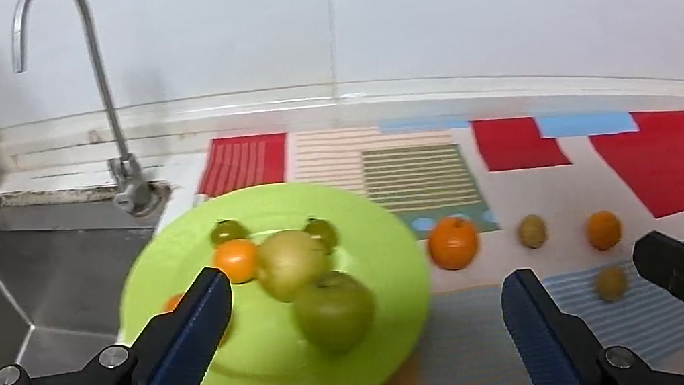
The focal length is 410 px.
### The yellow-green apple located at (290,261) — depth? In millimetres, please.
255 millimetres

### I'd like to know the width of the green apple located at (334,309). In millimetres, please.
46 millimetres

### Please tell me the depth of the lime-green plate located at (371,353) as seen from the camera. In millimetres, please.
230 millimetres

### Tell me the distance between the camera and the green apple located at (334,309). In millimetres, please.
221 millimetres

